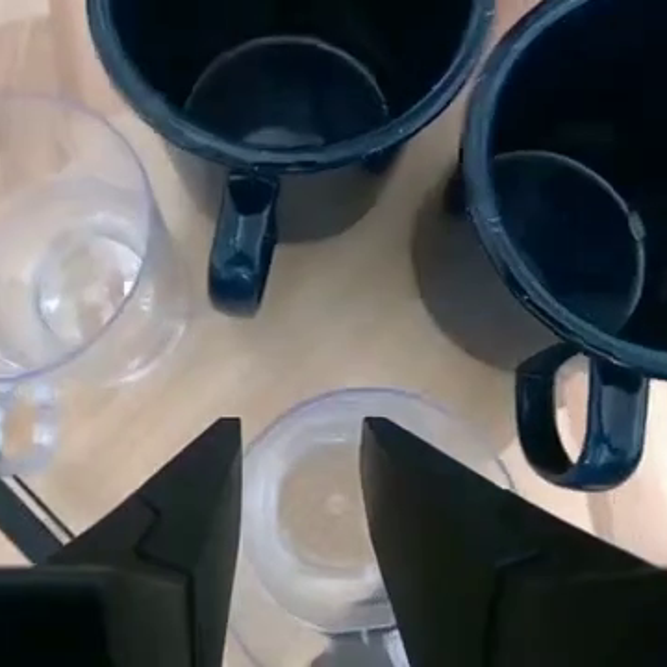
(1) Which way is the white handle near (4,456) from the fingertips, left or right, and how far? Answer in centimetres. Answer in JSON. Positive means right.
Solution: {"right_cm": -7.5}
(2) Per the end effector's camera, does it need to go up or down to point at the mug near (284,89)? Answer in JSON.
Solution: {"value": "up"}
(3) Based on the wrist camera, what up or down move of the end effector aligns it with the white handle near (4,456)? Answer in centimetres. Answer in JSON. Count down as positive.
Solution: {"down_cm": 2.8}
